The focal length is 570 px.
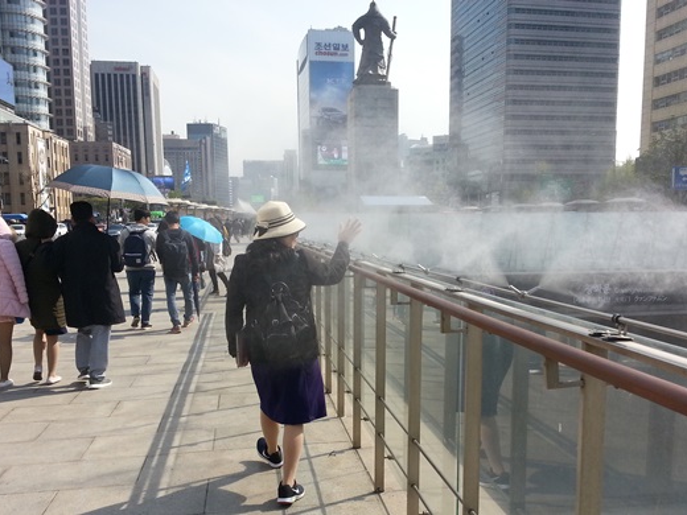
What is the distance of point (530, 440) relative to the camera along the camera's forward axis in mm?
2081

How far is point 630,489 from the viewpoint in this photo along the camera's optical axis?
1508 millimetres

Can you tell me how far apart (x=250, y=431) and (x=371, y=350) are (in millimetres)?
1045

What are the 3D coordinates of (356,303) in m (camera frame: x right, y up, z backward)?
(0.08, -0.29, -3.57)

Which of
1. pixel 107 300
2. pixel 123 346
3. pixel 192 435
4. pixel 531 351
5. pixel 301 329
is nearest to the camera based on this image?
pixel 531 351

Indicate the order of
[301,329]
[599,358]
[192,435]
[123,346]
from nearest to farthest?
[599,358]
[301,329]
[192,435]
[123,346]

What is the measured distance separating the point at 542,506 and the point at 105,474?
251 cm

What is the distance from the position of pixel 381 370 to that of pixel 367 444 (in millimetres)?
833

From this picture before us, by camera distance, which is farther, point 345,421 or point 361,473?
point 345,421

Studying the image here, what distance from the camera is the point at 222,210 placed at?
35.0m

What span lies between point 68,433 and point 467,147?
59.3 metres

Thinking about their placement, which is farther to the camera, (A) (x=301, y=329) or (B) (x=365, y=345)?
(B) (x=365, y=345)

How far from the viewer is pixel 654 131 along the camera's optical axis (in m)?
68.0

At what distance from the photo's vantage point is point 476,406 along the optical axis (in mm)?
1973

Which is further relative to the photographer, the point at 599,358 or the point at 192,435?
the point at 192,435

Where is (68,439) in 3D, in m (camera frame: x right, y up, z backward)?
(-1.81, -1.19, -3.79)

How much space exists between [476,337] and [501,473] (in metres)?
0.55

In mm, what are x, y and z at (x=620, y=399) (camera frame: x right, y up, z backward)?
(698, -358, -1402)

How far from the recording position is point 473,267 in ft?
57.3

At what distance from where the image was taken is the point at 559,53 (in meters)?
49.7

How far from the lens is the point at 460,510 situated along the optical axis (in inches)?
84.4

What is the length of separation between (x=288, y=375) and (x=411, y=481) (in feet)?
2.50

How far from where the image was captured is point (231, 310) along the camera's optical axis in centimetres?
281
